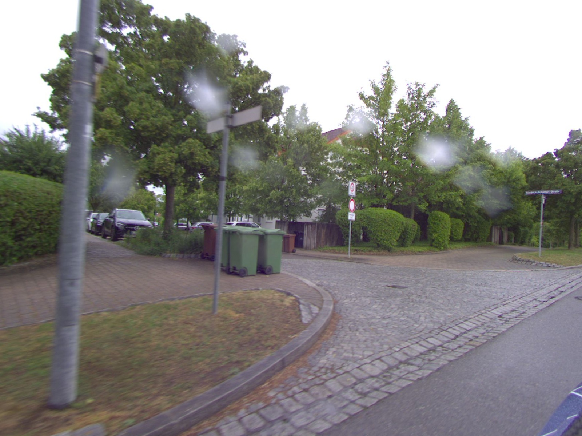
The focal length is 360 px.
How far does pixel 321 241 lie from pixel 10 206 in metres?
15.3

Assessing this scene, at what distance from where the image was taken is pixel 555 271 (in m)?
11.7

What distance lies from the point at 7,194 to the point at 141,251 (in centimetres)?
464

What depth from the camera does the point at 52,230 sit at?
8.69m

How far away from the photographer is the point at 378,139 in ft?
72.9

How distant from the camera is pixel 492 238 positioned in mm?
29529

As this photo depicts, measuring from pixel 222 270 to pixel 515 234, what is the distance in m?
35.2

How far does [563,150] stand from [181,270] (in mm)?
23747

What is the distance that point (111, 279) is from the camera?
711 cm

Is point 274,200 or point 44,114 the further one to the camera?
point 274,200

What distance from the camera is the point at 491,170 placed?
22.6 meters

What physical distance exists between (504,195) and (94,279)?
26.5m

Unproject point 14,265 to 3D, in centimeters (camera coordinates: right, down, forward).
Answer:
(-592, 97, 778)

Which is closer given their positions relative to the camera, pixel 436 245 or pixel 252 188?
pixel 436 245

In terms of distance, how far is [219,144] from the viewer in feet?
36.1

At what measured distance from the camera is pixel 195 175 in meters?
10.5

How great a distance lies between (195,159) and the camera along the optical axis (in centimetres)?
930

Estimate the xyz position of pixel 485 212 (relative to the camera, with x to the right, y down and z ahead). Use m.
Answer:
(13.07, -0.40, 24.26)

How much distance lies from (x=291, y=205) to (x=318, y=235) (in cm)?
383

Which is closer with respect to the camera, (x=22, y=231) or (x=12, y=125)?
(x=22, y=231)

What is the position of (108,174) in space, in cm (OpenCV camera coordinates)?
(-482, -111, 954)

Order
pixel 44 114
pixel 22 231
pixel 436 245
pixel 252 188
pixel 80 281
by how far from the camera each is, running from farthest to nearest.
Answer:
pixel 252 188
pixel 436 245
pixel 44 114
pixel 22 231
pixel 80 281

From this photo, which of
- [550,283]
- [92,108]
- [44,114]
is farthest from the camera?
[44,114]
